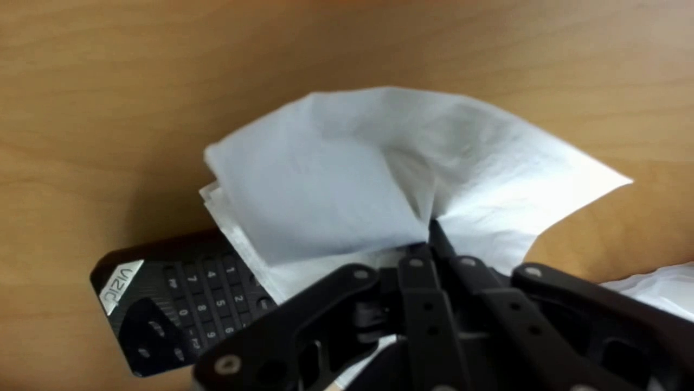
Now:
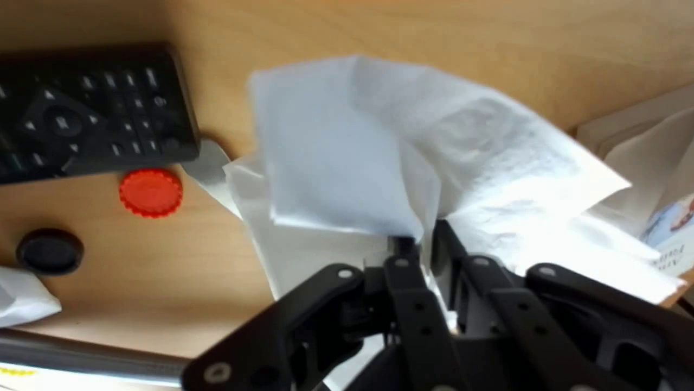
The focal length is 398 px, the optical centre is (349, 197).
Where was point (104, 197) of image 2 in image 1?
hidden
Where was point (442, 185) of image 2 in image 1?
moved
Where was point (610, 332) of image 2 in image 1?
on the gripper
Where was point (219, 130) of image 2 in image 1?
hidden
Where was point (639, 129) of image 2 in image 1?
out of view
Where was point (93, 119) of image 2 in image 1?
moved
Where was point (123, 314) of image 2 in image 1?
out of view
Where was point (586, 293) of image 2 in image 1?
on the gripper
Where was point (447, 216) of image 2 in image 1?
moved
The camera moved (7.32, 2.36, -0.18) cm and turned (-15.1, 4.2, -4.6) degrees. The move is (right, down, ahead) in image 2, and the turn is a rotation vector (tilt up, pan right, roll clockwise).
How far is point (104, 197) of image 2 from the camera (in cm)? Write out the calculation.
In image 1: hidden, so can't triangulate
Estimated depth ≈ 22.3 cm
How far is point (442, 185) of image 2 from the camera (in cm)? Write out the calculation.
In image 1: it moved, so can't triangulate
Estimated depth ≈ 15.6 cm
